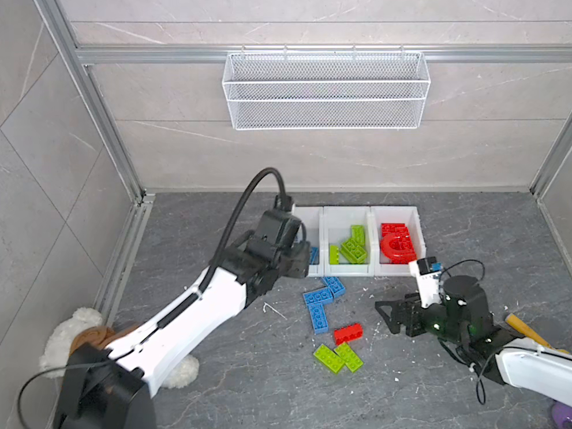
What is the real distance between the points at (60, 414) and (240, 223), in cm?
74.3
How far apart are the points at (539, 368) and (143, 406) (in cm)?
49.7
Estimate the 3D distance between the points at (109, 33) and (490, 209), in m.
1.051
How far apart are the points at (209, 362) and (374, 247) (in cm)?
45.5
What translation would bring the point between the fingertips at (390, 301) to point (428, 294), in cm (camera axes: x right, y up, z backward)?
5.7, 2.8, 8.9
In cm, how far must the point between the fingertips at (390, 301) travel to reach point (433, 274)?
13.3
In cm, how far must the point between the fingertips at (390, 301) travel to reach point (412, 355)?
13.8
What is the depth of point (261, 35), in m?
0.915
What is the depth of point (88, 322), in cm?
89.1
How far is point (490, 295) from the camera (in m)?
1.014
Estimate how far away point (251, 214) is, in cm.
118.0
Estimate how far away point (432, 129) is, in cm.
110.8
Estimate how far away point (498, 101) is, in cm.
105.1
